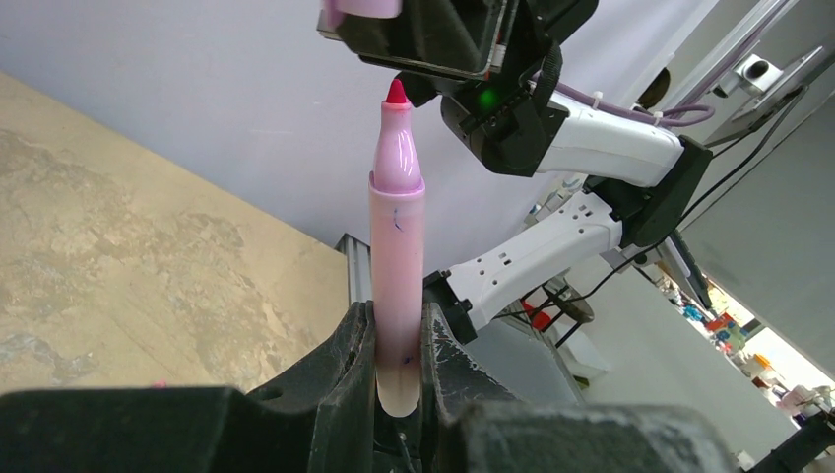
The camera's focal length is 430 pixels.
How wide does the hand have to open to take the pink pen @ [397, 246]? About 1.4 cm, judging by the image.
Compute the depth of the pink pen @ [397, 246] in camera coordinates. Somewhere near 11.2 cm.
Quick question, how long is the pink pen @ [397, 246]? Roughly 9.9 cm.
